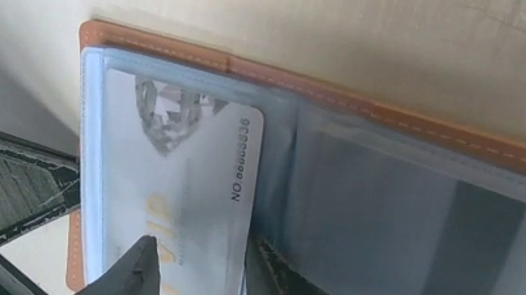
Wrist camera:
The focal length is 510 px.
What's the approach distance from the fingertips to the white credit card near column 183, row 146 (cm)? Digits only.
2
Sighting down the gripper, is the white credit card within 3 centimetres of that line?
Yep.
